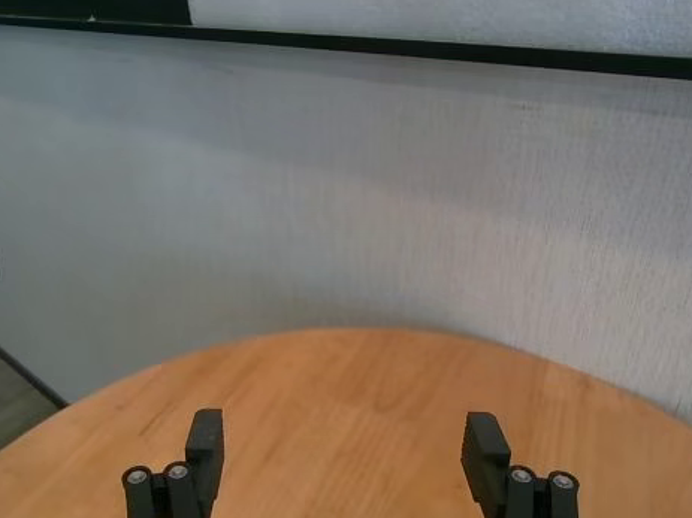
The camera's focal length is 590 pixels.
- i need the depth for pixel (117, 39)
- Approx. 26.8 in
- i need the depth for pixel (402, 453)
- Approx. 16.4 in
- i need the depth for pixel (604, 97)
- Approx. 15.1 in
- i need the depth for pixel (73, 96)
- Approx. 31.5 in
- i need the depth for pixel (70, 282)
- Approx. 44.0 in
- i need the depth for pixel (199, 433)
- Approx. 6.0 in
